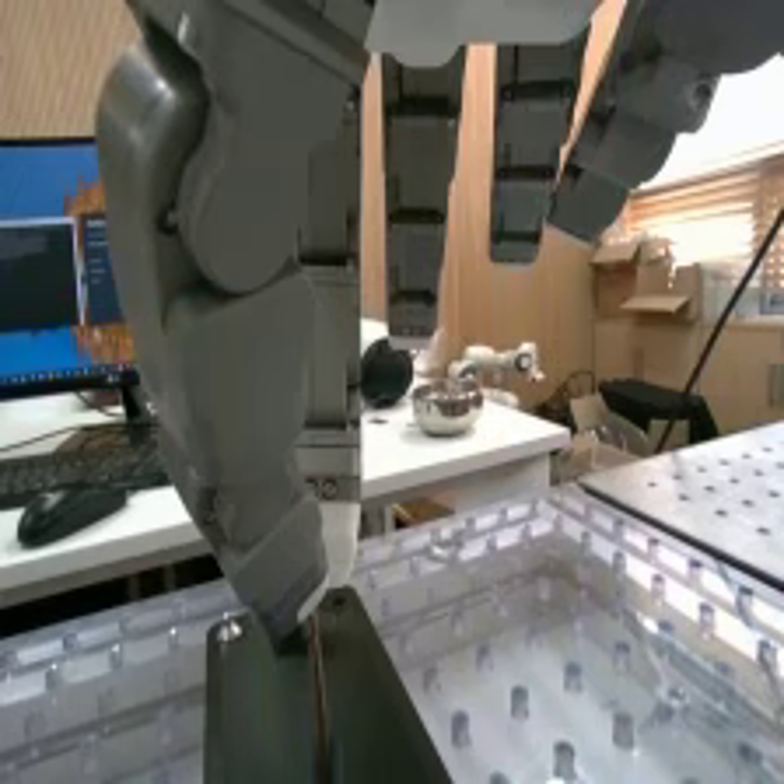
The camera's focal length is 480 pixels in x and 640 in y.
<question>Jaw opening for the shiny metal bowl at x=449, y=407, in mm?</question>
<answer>~103mm</answer>
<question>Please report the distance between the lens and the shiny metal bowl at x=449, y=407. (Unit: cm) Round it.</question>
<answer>~73cm</answer>
